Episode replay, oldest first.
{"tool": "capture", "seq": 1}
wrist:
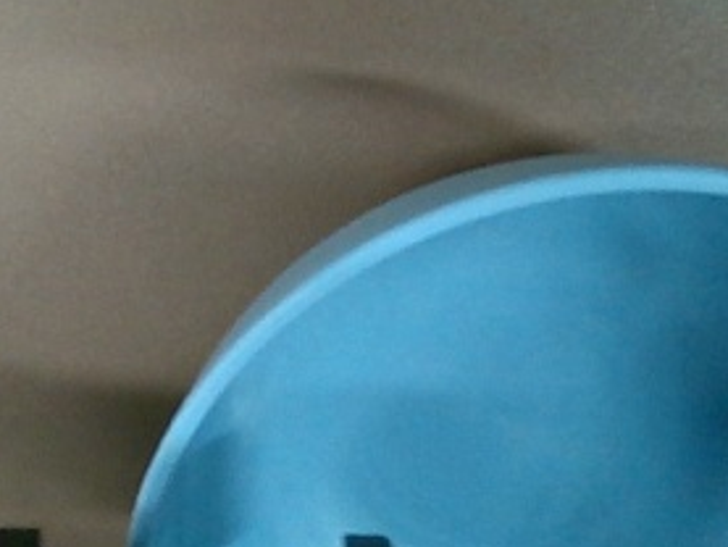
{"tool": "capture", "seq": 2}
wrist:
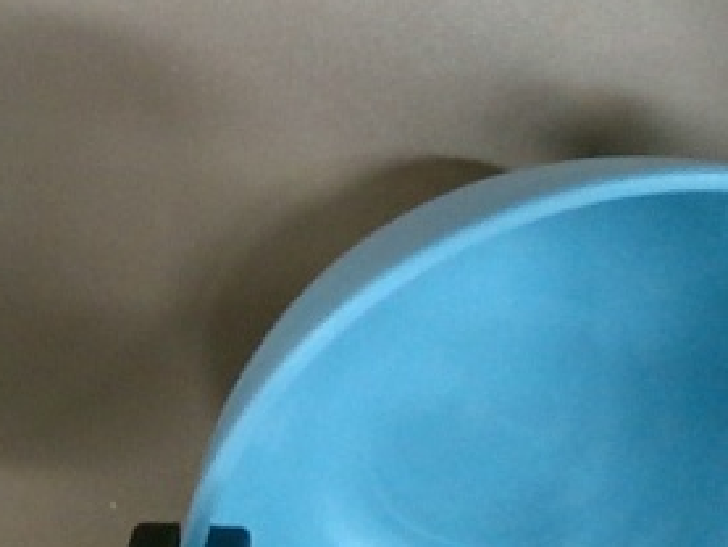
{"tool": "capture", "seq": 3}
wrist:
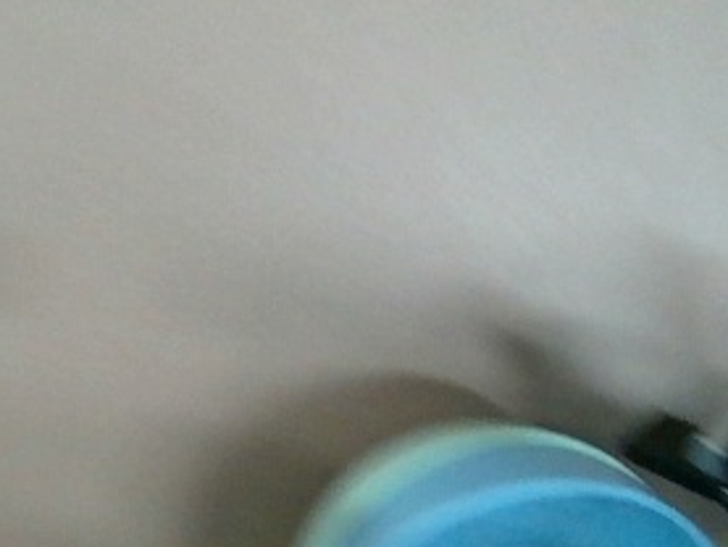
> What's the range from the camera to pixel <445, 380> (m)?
0.367
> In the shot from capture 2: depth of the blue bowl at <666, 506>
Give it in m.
0.210
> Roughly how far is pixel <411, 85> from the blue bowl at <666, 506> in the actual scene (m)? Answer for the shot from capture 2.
0.151
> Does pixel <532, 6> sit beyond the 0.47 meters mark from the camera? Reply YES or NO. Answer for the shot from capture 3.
NO
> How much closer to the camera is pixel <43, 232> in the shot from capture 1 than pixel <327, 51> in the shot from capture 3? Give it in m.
0.155
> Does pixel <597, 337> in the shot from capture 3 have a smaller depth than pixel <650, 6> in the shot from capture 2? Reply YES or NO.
NO
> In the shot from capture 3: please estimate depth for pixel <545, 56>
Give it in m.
0.354
